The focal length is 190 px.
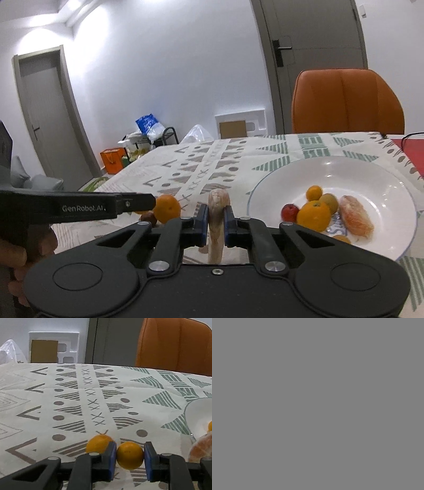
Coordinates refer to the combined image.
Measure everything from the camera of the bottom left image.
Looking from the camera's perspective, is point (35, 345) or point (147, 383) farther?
point (35, 345)

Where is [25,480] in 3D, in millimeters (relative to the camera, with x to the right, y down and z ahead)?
(-40, 36, 79)

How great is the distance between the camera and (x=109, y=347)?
65.00 inches

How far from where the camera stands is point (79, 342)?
1.578 m

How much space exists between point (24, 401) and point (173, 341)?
2.151ft

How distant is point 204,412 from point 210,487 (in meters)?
0.286

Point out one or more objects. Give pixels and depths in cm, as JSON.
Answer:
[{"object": "bigger orange", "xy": [98, 444], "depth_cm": 20.7}, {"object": "orange chair", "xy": [179, 344], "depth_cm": 76.3}]

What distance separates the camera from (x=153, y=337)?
669 mm

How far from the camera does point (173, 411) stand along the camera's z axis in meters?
0.341

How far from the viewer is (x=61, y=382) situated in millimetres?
392

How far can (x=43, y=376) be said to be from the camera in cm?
41.0

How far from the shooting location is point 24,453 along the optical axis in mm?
222

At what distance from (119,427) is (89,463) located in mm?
192

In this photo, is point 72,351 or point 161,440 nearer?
point 161,440

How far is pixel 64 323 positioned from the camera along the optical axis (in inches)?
58.86

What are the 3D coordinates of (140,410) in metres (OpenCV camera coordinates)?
(0.062, 0.012, 0.333)

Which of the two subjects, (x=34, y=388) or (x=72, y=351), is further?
(x=72, y=351)

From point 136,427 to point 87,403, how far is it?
4.02 inches
